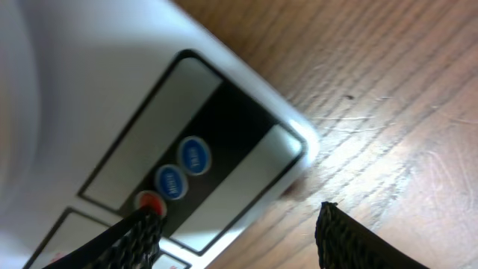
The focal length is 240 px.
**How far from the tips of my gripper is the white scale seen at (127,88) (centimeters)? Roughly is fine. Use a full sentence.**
The straight-line distance between the gripper tips and the white scale seen at (127,88) is 6 centimeters.

